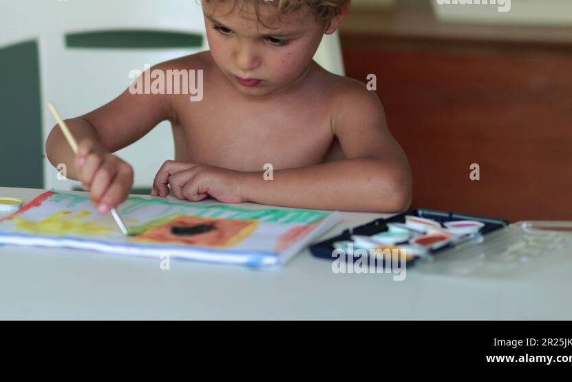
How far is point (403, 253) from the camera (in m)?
2.327
